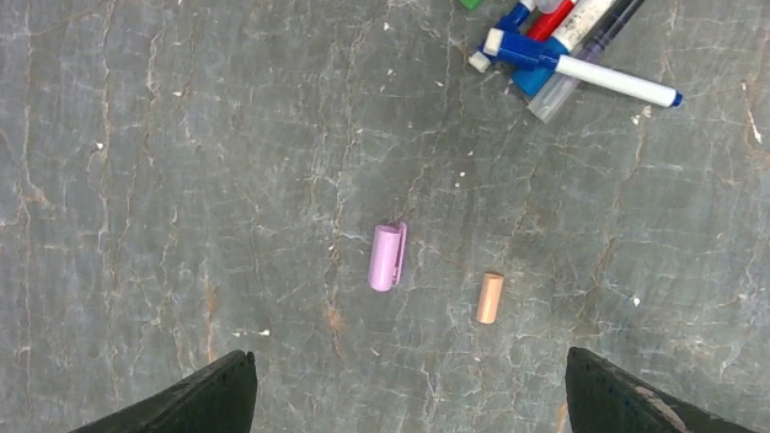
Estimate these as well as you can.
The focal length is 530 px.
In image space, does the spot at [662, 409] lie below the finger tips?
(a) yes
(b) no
(a) yes
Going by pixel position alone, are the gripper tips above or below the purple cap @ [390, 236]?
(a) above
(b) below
(b) below
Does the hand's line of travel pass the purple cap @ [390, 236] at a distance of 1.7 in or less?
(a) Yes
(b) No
(b) No
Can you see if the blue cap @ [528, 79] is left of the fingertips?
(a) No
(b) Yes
(a) No
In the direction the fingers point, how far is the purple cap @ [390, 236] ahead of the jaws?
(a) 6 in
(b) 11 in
(a) 6 in
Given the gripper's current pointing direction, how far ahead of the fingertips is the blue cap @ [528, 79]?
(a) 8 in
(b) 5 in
(a) 8 in
